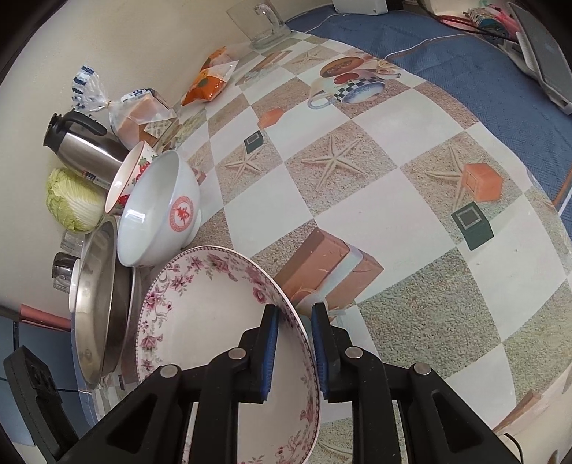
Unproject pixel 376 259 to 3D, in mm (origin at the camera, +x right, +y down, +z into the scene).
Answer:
(50, 15, 118)

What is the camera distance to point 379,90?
0.517 feet

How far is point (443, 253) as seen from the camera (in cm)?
10.0

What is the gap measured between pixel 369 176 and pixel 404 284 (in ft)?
0.237

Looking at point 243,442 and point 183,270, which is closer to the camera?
point 243,442

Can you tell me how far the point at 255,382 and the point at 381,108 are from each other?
194 mm

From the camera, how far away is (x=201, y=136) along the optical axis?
27.6 cm

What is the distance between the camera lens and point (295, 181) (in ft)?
0.537

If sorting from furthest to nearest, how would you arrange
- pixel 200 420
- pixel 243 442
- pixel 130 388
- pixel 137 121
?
pixel 137 121, pixel 130 388, pixel 243 442, pixel 200 420

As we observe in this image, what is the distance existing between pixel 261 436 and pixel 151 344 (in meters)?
0.133

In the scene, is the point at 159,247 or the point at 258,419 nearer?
the point at 258,419

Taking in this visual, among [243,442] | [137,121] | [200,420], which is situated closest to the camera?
[200,420]

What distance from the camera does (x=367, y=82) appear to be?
0.552ft

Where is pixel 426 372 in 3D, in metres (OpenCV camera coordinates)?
(0.049, 0.048, 0.056)

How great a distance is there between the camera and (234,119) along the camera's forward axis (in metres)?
0.248

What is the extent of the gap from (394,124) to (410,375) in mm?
158

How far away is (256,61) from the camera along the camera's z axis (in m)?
0.306

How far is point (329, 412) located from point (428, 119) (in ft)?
0.681

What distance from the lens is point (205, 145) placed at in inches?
10.21

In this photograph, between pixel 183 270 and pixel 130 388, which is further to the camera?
pixel 130 388

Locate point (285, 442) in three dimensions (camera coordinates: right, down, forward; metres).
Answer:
(-0.001, 0.125, 0.089)

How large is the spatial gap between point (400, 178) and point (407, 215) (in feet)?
0.084

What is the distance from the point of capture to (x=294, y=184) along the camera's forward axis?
0.163m
